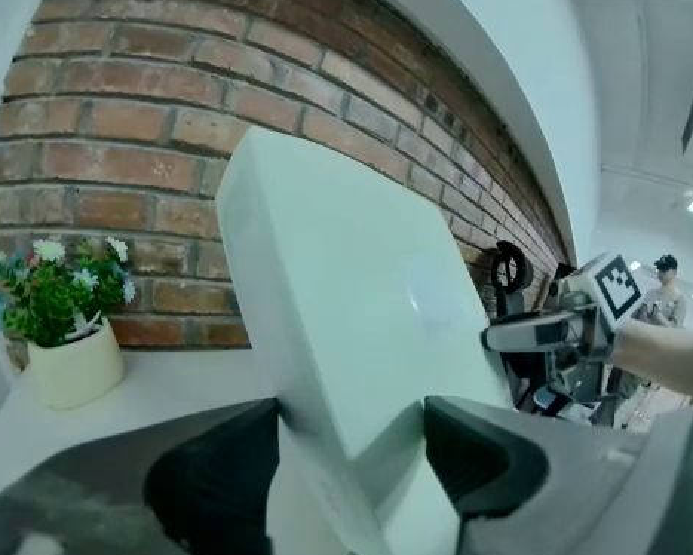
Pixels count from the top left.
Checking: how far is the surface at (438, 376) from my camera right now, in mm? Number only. 102
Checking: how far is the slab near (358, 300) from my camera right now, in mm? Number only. 86
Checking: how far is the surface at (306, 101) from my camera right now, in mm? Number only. 293
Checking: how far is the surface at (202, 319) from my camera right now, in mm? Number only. 313
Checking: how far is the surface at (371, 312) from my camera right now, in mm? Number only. 88
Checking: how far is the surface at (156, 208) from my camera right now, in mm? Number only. 238
